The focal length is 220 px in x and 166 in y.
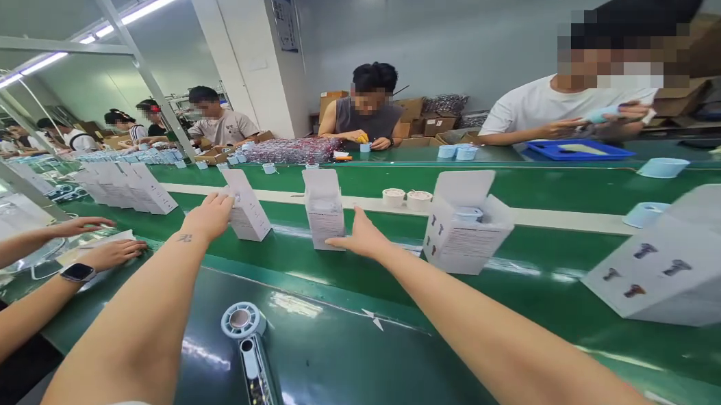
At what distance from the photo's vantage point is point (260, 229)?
0.526 metres

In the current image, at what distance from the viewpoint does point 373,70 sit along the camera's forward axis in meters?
0.905

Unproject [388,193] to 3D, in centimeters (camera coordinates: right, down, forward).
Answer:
(7.0, -3.4, 66.5)

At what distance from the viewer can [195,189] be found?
2.580 feet

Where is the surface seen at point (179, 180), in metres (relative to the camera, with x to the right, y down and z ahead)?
(-1.285, -0.204, 1.250)

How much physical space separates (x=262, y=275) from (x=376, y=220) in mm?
445

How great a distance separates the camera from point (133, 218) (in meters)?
0.678

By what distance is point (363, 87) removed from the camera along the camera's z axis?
94.5 cm

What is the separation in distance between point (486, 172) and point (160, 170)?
1.860 meters

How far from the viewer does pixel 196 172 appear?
1.187 meters

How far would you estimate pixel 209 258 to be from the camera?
467mm

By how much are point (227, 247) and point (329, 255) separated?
27.5cm

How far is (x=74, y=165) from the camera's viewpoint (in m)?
1.522

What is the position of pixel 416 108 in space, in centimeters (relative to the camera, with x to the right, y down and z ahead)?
(67.1, -158.6, 301.3)

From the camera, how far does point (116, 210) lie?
0.703 m

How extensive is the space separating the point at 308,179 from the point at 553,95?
1183mm

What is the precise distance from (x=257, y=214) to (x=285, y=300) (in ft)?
0.832
